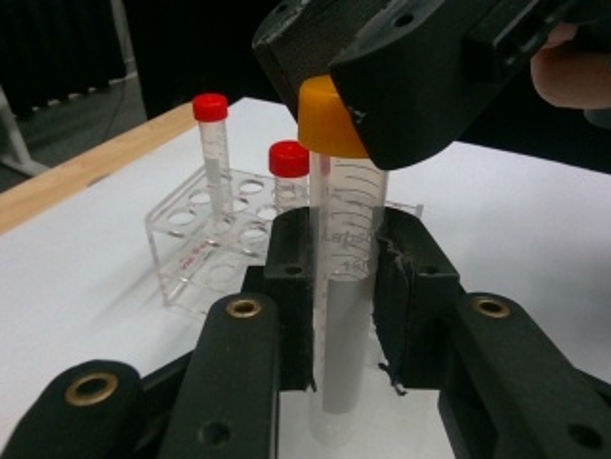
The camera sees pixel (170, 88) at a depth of 1448 millimetres.
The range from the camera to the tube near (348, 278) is 87 millimetres.
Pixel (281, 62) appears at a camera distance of 81 millimetres.
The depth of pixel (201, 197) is 272 millimetres.
